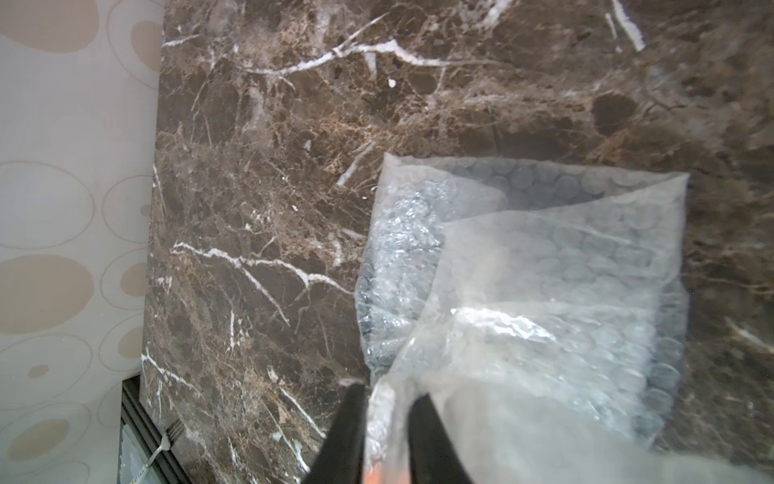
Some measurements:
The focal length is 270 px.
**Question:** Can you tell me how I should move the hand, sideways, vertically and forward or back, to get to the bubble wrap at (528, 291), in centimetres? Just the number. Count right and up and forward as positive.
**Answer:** [6.3, 1.5, 3.7]

